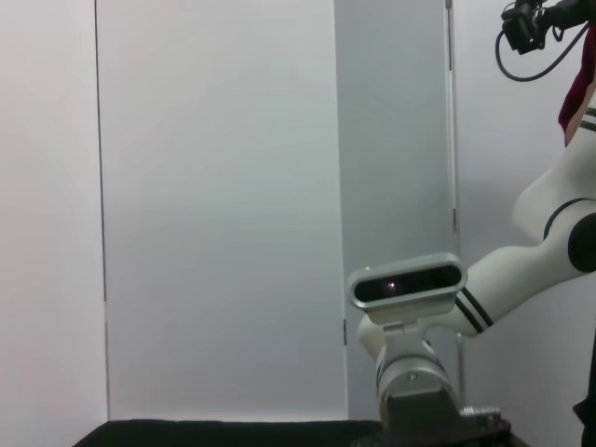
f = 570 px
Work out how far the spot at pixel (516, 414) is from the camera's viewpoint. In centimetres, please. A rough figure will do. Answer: About 106cm.
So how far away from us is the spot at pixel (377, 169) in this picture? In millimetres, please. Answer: About 933mm.
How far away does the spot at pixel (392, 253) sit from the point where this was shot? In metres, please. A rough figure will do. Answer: About 0.95m.
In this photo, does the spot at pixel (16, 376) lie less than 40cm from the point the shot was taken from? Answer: No.
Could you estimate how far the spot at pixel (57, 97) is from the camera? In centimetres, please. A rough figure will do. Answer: About 79cm.
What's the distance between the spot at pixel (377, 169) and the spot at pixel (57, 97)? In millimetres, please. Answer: About 494mm.
